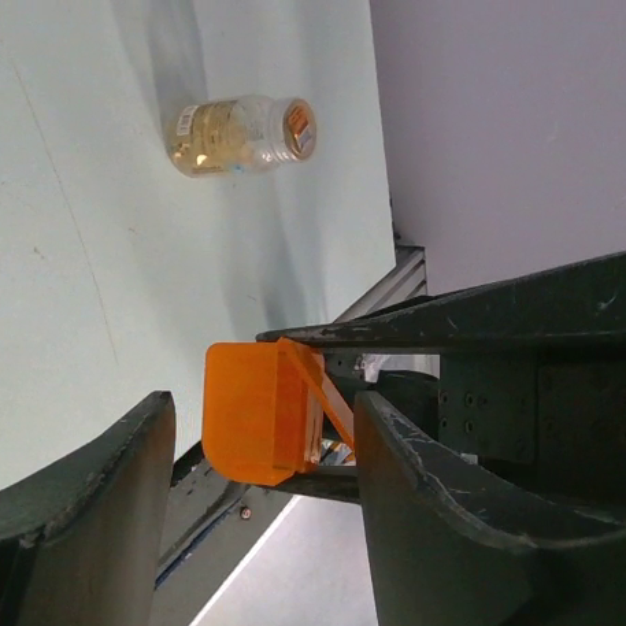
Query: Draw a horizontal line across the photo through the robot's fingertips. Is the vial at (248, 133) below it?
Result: No.
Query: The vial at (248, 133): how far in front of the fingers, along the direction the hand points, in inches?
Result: Roughly 9.8 inches.
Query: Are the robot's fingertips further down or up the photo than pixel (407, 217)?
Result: In the photo, the robot's fingertips appear further down.
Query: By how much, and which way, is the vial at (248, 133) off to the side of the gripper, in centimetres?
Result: Should be 1.2 centimetres to the left.
